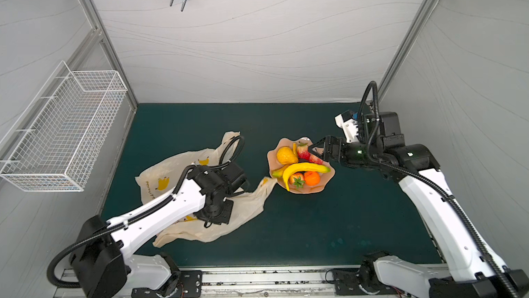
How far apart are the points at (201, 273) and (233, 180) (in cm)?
36.1
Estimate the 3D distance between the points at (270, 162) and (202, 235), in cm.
36.7
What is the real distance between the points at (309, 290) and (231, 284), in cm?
23.3
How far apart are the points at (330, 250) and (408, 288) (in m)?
0.293
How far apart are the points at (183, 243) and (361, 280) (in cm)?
54.1
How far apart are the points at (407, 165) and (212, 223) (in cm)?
48.5
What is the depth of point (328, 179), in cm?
92.3
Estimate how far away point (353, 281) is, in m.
0.753
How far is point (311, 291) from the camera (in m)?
0.740
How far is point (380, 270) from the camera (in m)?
0.633
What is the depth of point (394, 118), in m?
0.552
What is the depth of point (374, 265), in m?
0.652
